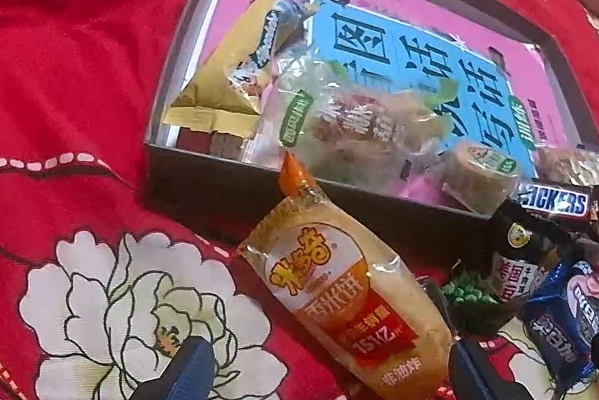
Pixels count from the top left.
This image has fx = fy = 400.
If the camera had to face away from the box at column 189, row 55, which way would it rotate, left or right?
right
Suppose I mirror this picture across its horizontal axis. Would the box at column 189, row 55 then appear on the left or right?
left
